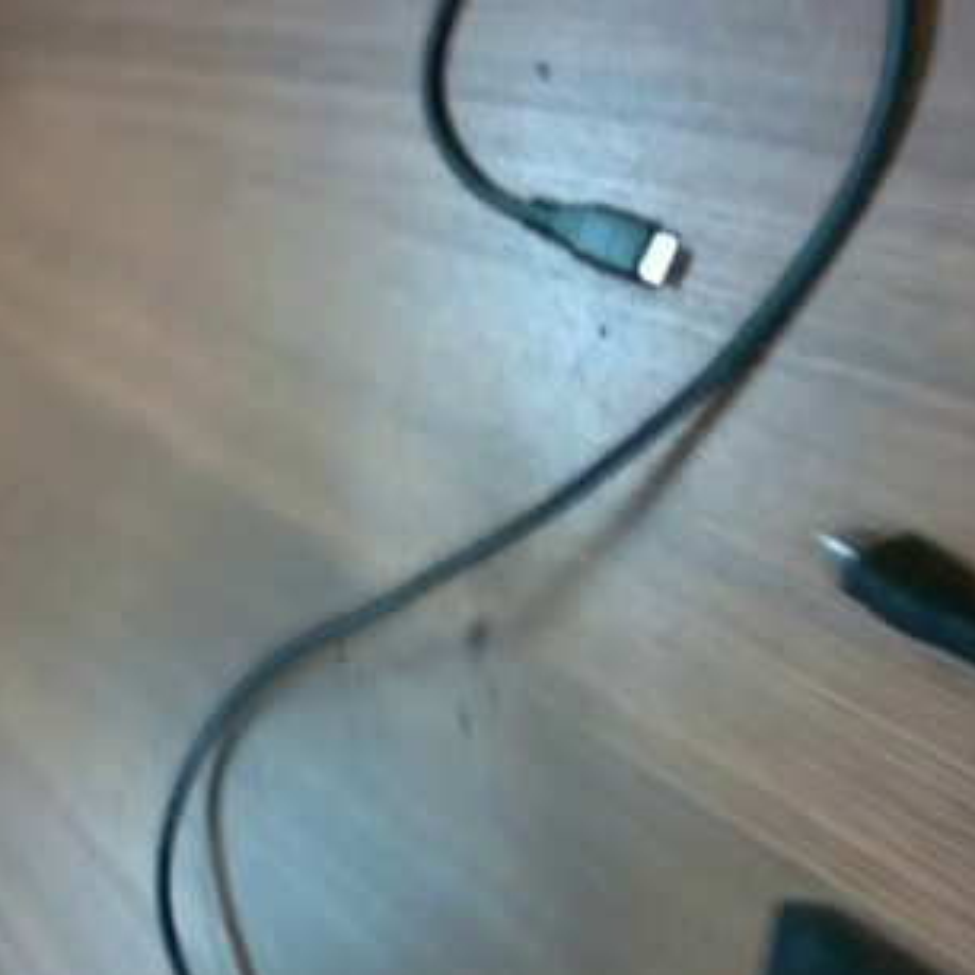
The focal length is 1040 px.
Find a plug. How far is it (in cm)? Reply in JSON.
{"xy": [903, 575], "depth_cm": 22.5}
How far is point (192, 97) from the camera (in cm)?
37.3
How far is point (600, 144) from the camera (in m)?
0.274
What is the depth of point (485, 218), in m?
0.295
